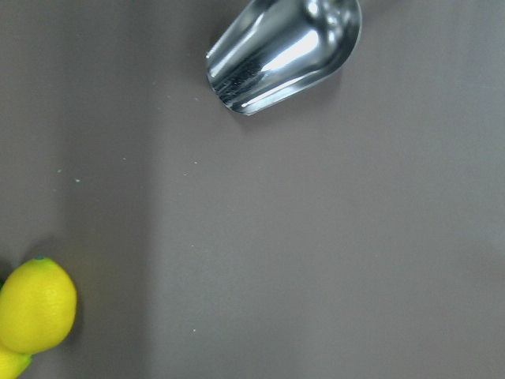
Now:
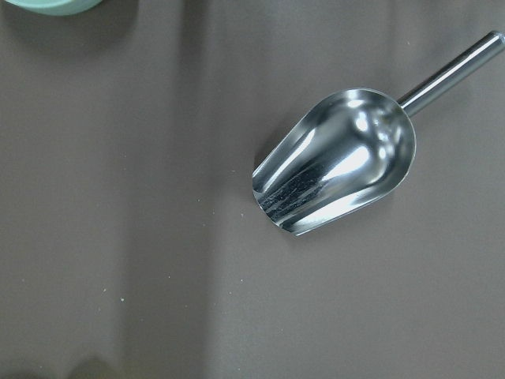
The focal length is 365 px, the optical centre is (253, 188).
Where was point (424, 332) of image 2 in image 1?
[359, 213]
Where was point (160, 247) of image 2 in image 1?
[114, 129]
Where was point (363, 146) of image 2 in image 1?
[313, 30]
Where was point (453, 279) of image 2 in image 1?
[388, 165]
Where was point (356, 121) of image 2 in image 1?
[308, 4]
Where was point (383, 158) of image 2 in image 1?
[331, 41]
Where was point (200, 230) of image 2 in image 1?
[153, 113]
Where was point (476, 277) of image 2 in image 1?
[408, 164]
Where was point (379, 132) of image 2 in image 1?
[329, 16]
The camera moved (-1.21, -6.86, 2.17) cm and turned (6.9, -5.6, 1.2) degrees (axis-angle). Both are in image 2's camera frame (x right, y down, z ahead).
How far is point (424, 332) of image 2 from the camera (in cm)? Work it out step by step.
In image 1: (359, 213)
Lens distortion: small
Without the rotation = (359, 213) rotated by (-6.9, 5.6, -1.2) degrees = (402, 257)
Disparity in y = 257 − 332 = -75 px
Pixels from centre = 257 − 188 = 69 px
Depth = (focal length × move down − pixels from centre × move ahead) ÷ disparity = (365 × (-6.86) − 69 × 2.17) ÷ (-75) = (-2503.9 − 149.73) ÷ (-75) = -2653.63 ÷ (-75) = 35.4 cm
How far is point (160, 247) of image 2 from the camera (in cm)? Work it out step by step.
In image 1: (114, 129)
Lens distortion: small
Without the rotation = (114, 129) rotated by (-6.9, 5.6, -1.2) degrees = (154, 177)
Disparity in y = 177 − 247 = -70 px
Pixels from centre = 177 − 188 = -11 px
Depth = (focal length × move down − pixels from centre × move ahead) ÷ disparity = (365 × (-6.86) − (-11) × 2.17) ÷ (-70) = (-2503.9 − (-23.87)) ÷ (-70) = -2480.03 ÷ (-70) = 35.4 cm
